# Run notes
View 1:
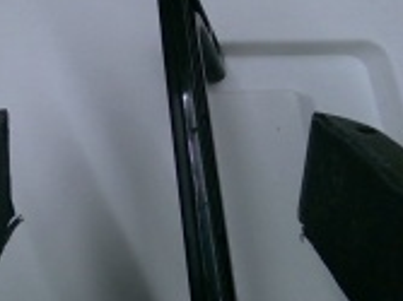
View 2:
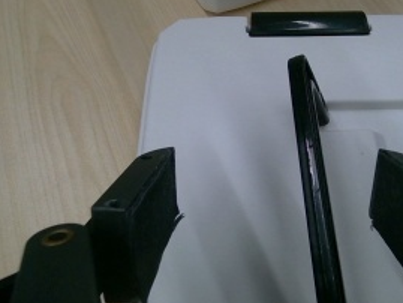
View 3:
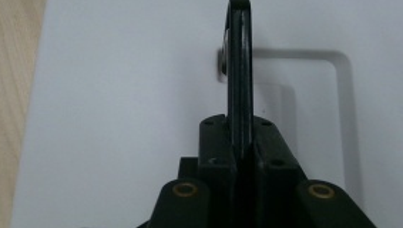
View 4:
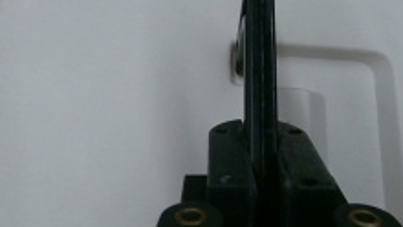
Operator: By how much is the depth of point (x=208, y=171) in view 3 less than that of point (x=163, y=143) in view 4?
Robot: 39 millimeters.
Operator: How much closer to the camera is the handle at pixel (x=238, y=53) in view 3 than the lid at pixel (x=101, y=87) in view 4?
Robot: 24 millimeters.
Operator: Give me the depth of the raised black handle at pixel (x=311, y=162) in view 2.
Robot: 102 millimeters.
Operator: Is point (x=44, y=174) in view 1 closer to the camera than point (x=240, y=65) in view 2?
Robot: Yes.
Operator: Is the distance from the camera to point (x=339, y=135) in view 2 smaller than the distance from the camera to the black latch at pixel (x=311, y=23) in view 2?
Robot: Yes.
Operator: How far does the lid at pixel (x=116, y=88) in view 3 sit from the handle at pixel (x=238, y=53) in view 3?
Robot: 65 millimeters.
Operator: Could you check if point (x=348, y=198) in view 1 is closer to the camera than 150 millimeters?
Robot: Yes.
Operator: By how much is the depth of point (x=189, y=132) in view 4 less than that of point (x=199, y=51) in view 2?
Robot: 62 millimeters.
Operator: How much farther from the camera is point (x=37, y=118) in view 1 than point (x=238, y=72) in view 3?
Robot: 48 millimeters.
